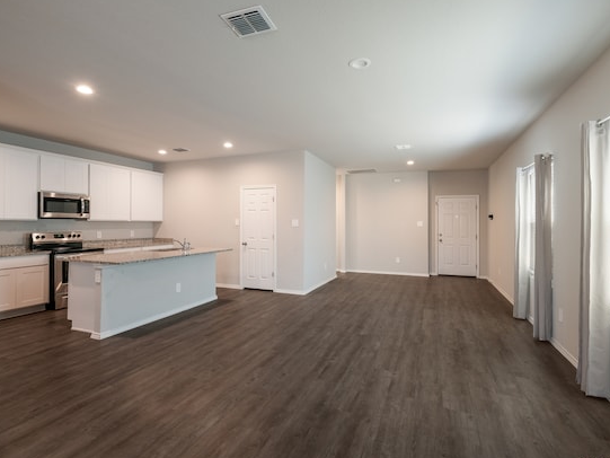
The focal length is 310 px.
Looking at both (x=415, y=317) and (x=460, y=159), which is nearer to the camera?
(x=415, y=317)

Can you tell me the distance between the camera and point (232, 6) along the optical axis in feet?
6.63

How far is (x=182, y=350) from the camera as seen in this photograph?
345cm

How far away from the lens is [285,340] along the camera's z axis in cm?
374

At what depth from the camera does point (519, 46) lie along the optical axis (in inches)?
93.8

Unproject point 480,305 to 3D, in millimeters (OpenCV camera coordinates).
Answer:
(3061, 1319, 5276)

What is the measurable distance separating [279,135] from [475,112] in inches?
111

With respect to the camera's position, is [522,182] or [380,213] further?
[380,213]

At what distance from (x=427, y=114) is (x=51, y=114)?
487 centimetres

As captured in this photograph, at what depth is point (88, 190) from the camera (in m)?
5.84

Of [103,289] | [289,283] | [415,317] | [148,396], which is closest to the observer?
[148,396]

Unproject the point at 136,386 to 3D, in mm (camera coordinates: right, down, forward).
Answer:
(-1414, 1330, 2699)

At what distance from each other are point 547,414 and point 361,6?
3143mm

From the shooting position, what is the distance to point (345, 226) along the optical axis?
8.86 metres

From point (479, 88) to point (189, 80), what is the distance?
2948mm

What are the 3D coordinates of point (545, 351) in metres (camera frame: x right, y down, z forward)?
(2.66, 1.35, 3.33)

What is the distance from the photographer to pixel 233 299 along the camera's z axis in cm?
567

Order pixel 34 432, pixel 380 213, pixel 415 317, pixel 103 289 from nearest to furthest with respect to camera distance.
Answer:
1. pixel 34 432
2. pixel 103 289
3. pixel 415 317
4. pixel 380 213

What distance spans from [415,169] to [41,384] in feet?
26.1

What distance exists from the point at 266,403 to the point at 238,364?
75cm

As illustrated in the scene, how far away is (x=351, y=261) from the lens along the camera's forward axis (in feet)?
29.4

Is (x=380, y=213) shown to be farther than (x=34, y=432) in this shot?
Yes

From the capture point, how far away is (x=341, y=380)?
9.06 feet
